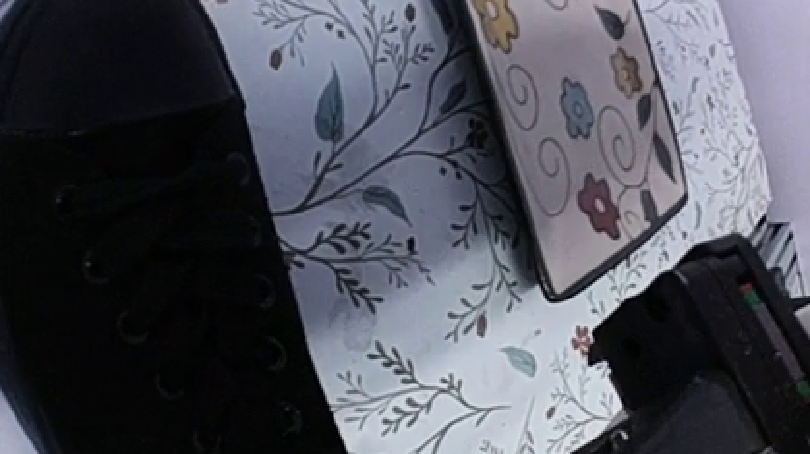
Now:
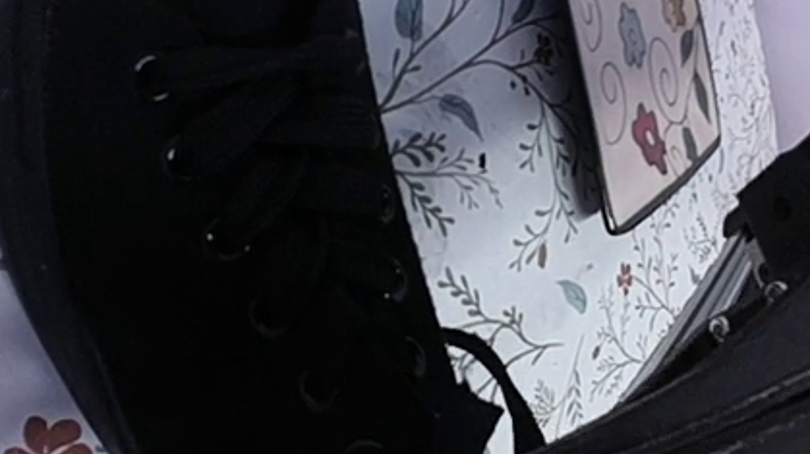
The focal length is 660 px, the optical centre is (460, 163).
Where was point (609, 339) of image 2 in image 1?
[566, 399]
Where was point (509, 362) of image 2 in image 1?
[448, 425]
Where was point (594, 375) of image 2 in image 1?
[550, 434]
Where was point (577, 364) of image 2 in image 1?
[528, 424]
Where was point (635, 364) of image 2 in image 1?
[598, 422]
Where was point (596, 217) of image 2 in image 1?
[539, 286]
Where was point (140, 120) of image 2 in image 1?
[65, 237]
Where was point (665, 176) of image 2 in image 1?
[617, 241]
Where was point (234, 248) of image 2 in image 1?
[138, 332]
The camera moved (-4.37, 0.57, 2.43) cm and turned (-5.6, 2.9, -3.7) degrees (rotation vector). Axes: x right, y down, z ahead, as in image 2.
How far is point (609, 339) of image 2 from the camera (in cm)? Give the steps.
Same point in image 1: (566, 399)
Lens distortion: too large to triangulate
Depth ≈ 32.0 cm
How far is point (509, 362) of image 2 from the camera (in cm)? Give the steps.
Same point in image 1: (448, 425)
Lens distortion: too large to triangulate
Depth ≈ 25.0 cm
